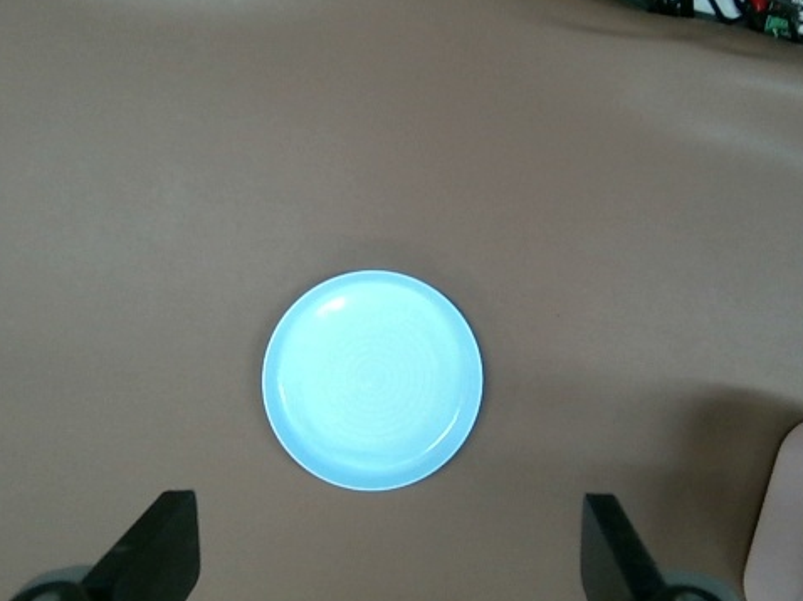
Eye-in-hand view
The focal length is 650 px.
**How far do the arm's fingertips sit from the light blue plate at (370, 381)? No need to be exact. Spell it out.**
Forty centimetres.

